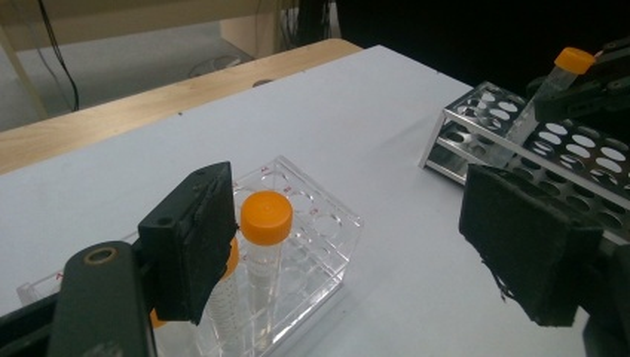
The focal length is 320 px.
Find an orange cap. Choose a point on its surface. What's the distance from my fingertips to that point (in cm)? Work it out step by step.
Where the fingertips would meet: pixel (343, 184), depth ≈ 11.2 cm
Orange cap: pixel (268, 210), depth ≈ 12.8 cm
Forward = object depth − fingertip depth = 12.8 − 11.2 = 1.6 cm
Right of the fingertips ≈ -2.8 cm
Down from the fingertips ≈ 1.1 cm
Total distance = √(forward² + right² + down²) = √(1.6² + (-2.8)² + 1.1²) = 3.4 cm
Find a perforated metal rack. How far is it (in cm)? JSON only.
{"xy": [569, 159], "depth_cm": 26.7}
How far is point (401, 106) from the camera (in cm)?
44.2
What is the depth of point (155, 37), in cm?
215.5
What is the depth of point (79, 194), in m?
0.275
